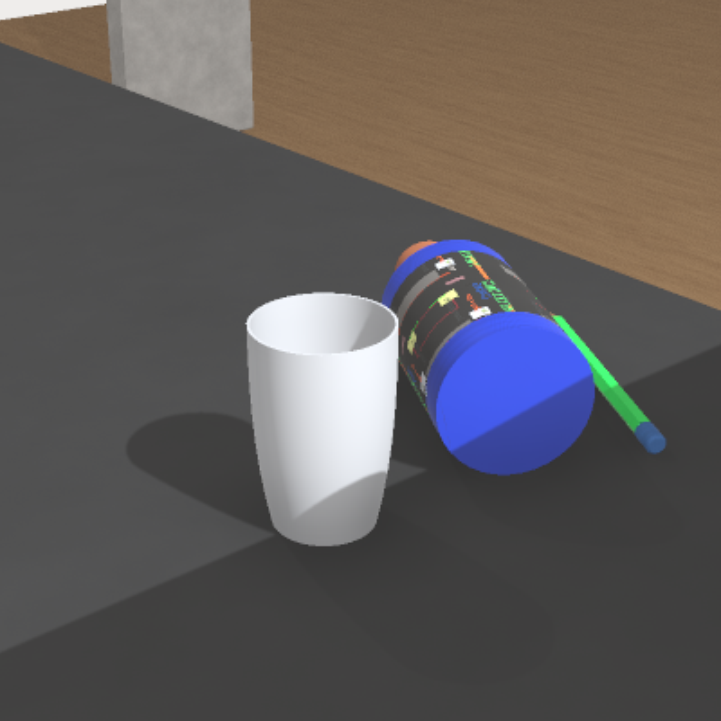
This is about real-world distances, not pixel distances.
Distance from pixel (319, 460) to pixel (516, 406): 3.6 inches
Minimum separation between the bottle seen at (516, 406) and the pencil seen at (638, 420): 1.2 inches
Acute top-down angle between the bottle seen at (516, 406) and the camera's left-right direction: 78 degrees
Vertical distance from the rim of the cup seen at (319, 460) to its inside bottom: 2.7 inches
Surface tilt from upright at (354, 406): 2 degrees
